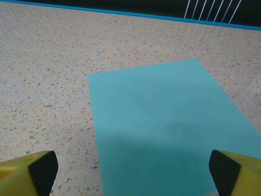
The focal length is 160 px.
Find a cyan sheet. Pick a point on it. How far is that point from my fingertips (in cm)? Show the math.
Where the fingertips would meet: at (133, 159), depth ≈ 9.3 cm
Cyan sheet: at (163, 122), depth ≈ 19.7 cm
Ahead = object depth - fingertip depth = 19.7 - 9.3 = 10.4 cm
Right of the fingertips ≈ 3.8 cm
Down from the fingertips ≈ -0.6 cm
Total distance = √(ahead² + right² + down²) = √(10.4² + 3.8² + (-0.6)²) = 11.1 cm
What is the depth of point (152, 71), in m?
0.256
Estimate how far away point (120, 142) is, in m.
0.179
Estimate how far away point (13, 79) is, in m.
0.234
